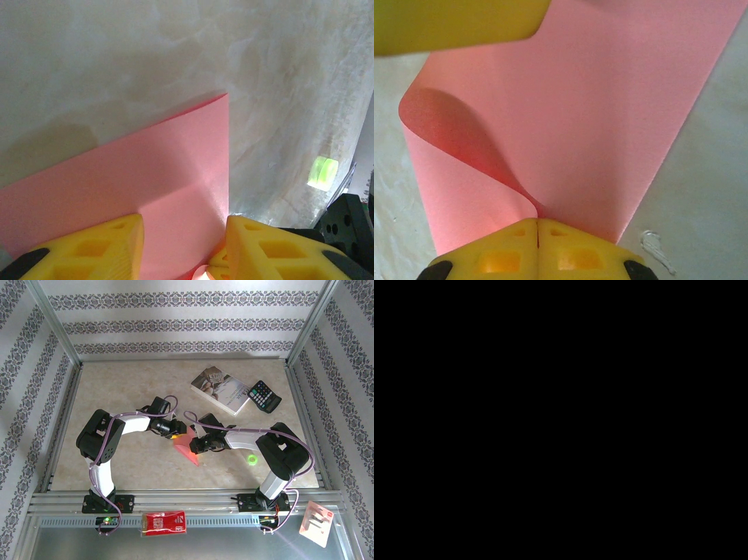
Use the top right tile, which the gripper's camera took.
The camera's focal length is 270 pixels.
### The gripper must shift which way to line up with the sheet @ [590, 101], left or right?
For the sheet @ [590, 101], it's right.

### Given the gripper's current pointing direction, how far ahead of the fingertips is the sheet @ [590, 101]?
Something like 0.009 m.

